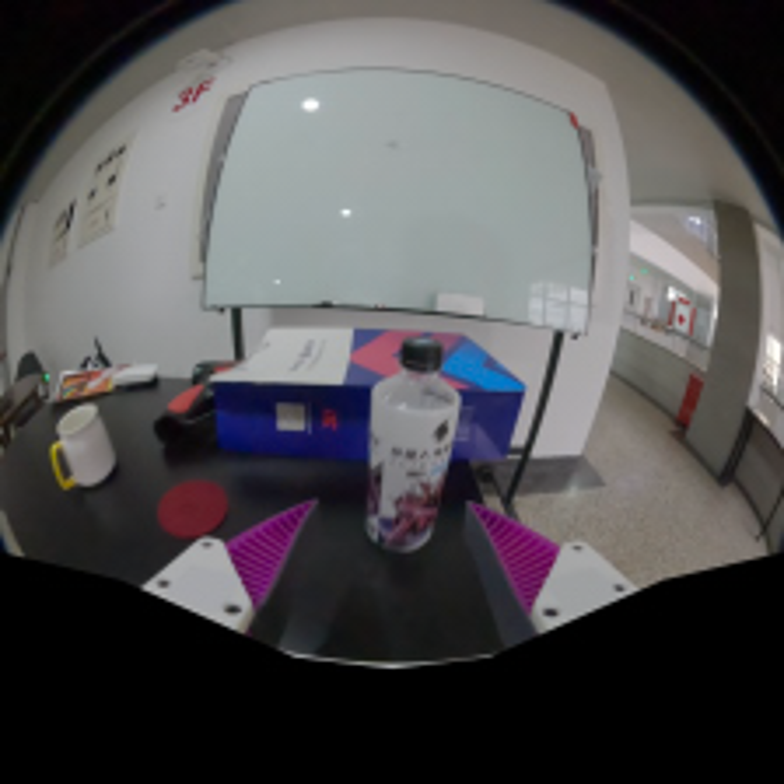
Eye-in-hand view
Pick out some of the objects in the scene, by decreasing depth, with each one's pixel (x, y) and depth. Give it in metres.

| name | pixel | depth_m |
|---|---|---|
| whiteboard | [397, 190] | 0.715 |
| black red game controller | [190, 411] | 0.379 |
| blue cardboard box | [306, 393] | 0.368 |
| red round coaster | [190, 509] | 0.261 |
| clear plastic bottle | [414, 414] | 0.208 |

